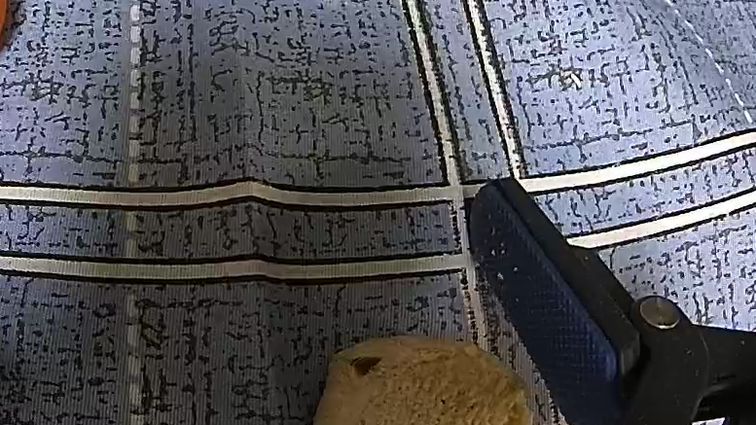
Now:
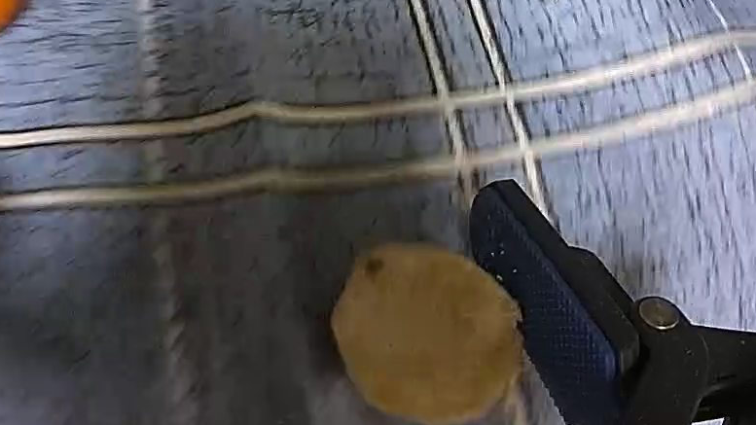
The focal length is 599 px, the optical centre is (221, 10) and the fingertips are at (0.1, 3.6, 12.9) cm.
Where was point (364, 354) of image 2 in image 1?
out of view
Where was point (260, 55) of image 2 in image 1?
[257, 129]
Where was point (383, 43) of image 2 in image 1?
[393, 123]
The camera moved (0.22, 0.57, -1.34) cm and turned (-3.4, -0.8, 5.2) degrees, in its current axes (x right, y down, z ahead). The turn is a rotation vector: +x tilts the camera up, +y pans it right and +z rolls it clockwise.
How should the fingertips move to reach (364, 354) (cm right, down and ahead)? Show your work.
Match in image 1: out of view, so can't triangulate
Estimated depth ≈ 9.2 cm
Right of the camera ≈ 2.6 cm
Down from the camera ≈ 6.2 cm
From the fingertips = (right, down, depth) − fingertips = (2.6, 6.2, 9.2) − (0.1, 3.6, 12.9) = (2.5, 2.6, -3.7) cm
Between the fingers? maybe
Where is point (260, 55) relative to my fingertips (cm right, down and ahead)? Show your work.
Match in image 1: (257, 129)
Lens distortion: small
With the camera's turn undone = (257, 129) rotated by (3.4, 0.8, -5.2) degrees = (274, 89)
Shift in y = 89 − 55 = 34 px
Pixels from centre = 89 − 10 = 79 px
Depth = (focal length × move down − pixels from centre × move ahead) ÷ shift = (599 × 0.57 − 79 × (-1.34)) ÷ 34 = (341.43 − (-105.86)) ÷ 34 = 447.29 ÷ 34 = 13.2 cm
Right of the camera = (x − centre x) × depth ÷ focal length = (260 − 221) × 13.2 ÷ 599 = 0.9 cm
Down from the camera = (y − centre y) × depth ÷ focal length = (55 − 10) × 13.2 ÷ 599 = 1.0 cm
From the fingertips = (right, down, depth) − fingertips = (0.9, 1.0, 13.2) − (0.1, 3.6, 12.9) = (0.8, -2.6, 0.3) cm
Between the fingers? no
